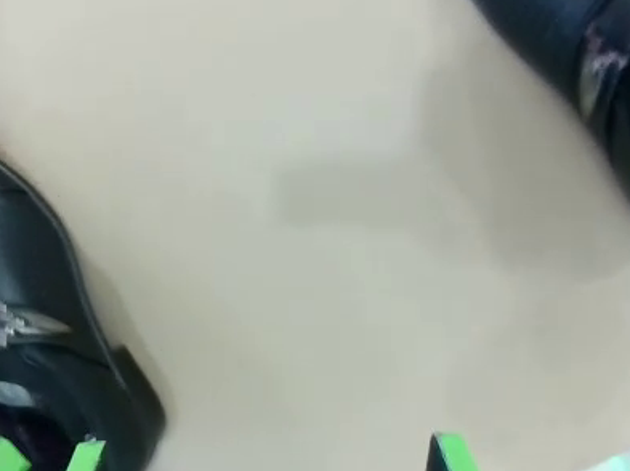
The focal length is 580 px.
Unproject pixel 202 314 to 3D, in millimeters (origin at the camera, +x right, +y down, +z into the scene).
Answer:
(-68, 48, 346)

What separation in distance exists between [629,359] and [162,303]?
29.4cm

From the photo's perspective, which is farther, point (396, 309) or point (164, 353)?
point (164, 353)

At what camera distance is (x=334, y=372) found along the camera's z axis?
1.136 ft

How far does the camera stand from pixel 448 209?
312 millimetres

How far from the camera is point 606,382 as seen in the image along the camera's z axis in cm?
32.7

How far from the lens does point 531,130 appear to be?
0.969 ft

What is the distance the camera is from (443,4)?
0.284 meters

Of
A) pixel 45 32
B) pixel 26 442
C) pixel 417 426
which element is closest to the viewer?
pixel 26 442

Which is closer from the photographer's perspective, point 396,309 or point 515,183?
point 515,183

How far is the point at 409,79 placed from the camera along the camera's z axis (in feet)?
0.972

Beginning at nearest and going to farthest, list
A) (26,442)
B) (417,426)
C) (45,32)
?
(26,442)
(45,32)
(417,426)

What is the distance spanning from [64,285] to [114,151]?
8.4 cm

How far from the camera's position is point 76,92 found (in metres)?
0.318

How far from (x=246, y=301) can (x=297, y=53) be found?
146 millimetres

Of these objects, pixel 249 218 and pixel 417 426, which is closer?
pixel 249 218

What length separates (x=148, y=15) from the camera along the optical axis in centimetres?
30.2

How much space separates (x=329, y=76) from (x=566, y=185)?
5.57 inches

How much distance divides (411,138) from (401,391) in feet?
0.498

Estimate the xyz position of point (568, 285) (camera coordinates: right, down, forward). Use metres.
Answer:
(0.147, 0.027, 0.315)

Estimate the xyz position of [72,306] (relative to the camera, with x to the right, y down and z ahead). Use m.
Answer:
(-0.139, 0.040, 0.314)

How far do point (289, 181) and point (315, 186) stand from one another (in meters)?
0.014

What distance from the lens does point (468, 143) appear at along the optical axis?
0.990 ft
